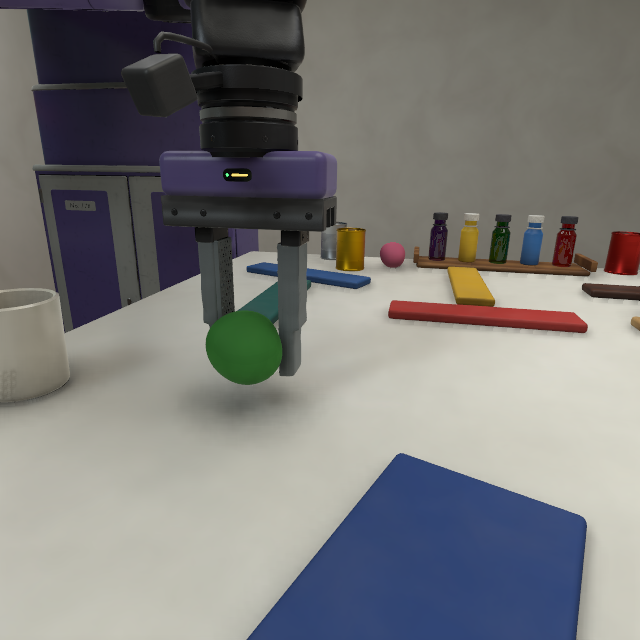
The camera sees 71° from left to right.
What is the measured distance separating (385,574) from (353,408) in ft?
0.500

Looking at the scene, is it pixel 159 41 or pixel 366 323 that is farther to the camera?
pixel 366 323

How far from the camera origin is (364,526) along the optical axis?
209 millimetres

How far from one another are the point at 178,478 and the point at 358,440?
113 mm

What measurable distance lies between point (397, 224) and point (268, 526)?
324.6 centimetres

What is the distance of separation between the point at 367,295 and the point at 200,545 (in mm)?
476

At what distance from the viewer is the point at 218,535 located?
0.701 ft

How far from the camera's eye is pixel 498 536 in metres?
0.205

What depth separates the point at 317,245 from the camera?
348.0cm

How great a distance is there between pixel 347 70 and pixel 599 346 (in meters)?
3.138

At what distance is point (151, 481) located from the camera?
250 mm

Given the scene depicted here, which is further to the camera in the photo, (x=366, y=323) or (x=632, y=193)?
(x=632, y=193)

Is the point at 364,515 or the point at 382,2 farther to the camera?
the point at 382,2

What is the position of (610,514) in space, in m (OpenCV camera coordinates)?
(0.149, 0.100, 0.230)

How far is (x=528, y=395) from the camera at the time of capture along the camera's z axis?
355 millimetres

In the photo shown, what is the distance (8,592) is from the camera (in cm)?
18.3

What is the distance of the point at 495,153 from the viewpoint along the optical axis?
3.032 m

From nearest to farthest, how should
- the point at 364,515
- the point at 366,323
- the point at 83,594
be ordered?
the point at 83,594
the point at 364,515
the point at 366,323

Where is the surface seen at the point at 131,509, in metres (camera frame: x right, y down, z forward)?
(-0.097, 0.097, 0.229)

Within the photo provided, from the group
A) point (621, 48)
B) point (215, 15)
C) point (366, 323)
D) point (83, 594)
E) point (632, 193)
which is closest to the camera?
point (83, 594)

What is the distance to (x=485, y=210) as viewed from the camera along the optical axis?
3151mm

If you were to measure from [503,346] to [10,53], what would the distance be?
3.581 meters

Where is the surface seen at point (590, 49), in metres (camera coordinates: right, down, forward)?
(1.664, -1.664, 2.752)
